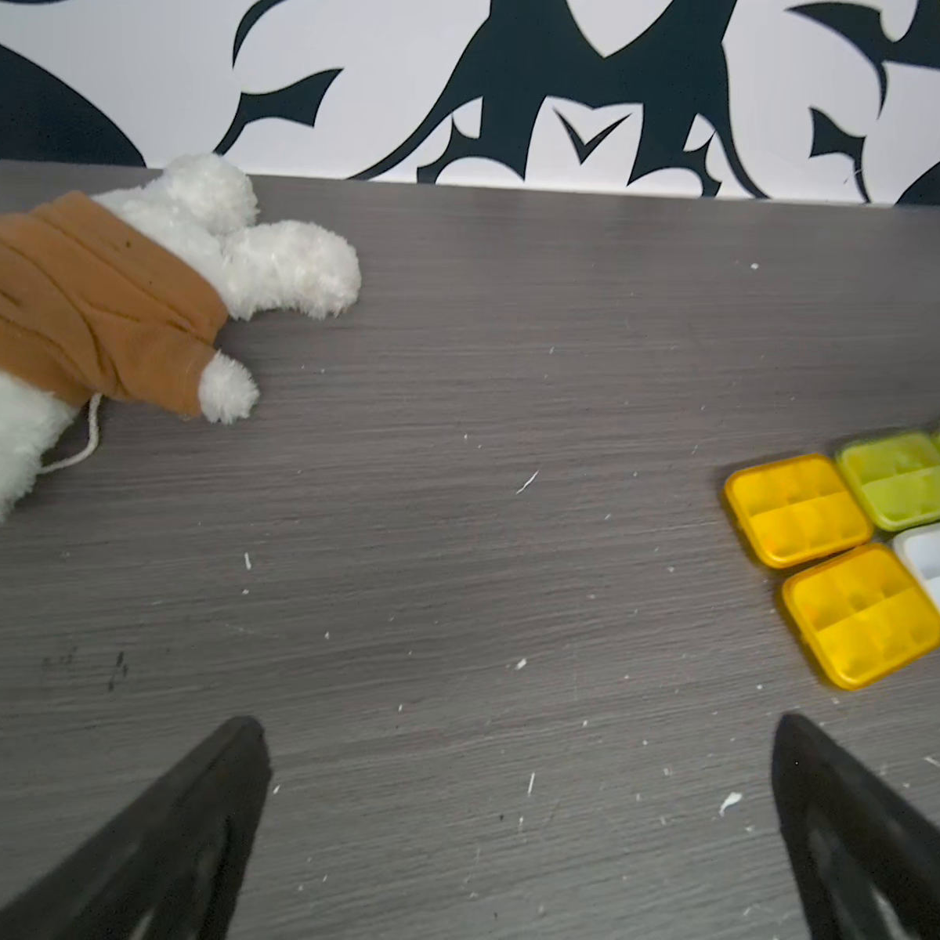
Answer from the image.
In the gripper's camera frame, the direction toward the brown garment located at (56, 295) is up.
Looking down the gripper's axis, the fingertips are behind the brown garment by 24 cm.
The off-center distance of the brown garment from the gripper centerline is 25 cm to the left.
